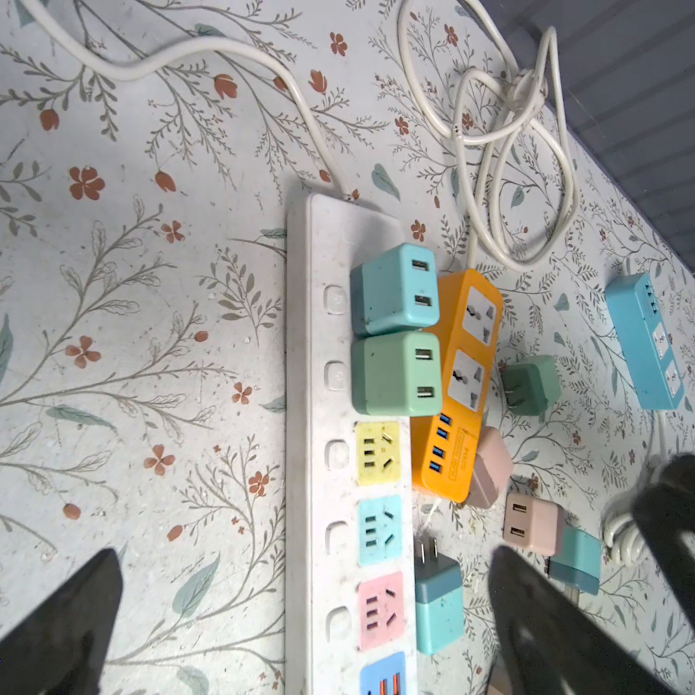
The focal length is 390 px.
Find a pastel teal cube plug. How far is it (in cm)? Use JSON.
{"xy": [398, 360], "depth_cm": 19.7}
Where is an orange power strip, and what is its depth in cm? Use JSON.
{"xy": [471, 302], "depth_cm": 29.5}
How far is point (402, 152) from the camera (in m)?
0.317
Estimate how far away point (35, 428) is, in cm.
17.6
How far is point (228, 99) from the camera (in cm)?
24.1
